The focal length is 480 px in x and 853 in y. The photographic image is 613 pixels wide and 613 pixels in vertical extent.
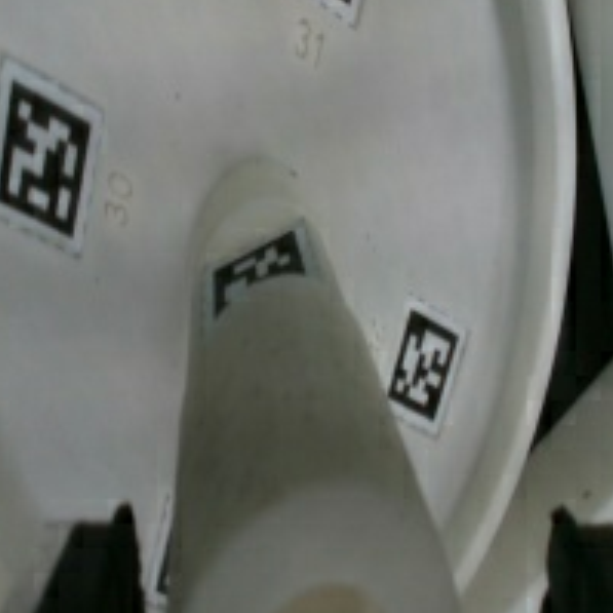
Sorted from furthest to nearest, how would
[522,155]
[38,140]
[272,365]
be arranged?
[522,155], [38,140], [272,365]

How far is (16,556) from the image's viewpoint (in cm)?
16.0

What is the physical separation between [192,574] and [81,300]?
9.9 centimetres

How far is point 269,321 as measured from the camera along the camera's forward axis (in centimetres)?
9.2

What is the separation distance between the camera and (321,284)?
10.5 centimetres

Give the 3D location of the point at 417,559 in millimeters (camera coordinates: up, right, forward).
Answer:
(-20, 15, 68)

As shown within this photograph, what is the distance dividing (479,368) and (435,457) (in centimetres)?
2.5

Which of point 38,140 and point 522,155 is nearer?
point 38,140

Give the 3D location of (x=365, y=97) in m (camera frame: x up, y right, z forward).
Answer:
(0.036, 0.018, 0.149)

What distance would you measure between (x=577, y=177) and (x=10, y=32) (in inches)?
7.20

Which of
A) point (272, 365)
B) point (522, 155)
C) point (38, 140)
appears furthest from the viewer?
point (522, 155)

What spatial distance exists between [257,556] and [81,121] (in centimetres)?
10.3

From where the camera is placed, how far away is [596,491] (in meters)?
0.180

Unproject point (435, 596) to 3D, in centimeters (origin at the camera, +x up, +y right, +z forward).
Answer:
(-2.3, 1.8, 6.9)

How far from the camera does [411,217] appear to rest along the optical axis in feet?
0.529

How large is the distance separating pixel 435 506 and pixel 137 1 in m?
0.142

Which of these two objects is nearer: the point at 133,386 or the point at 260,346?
the point at 260,346

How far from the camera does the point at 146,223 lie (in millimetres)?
144

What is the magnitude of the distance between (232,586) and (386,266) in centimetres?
11.0

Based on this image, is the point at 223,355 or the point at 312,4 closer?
the point at 223,355

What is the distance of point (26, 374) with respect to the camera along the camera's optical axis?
0.487ft

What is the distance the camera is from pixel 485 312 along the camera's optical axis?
176 millimetres

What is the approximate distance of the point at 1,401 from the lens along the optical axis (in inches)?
5.86
